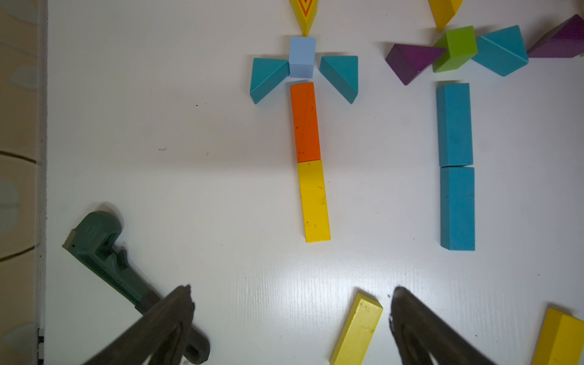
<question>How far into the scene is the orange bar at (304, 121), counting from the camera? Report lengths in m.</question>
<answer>Roughly 0.246 meters.</answer>
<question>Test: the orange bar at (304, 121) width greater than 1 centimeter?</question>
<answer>yep</answer>
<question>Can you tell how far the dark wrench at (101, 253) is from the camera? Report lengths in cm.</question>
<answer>It's about 25.2 centimeters away.</answer>
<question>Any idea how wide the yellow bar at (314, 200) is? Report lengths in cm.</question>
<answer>Roughly 3.0 centimeters.</answer>
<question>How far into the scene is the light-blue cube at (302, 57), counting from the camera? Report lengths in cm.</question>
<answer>23.3 centimeters or so.</answer>
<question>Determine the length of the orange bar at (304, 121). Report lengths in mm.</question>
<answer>Estimated 88 millimeters.</answer>
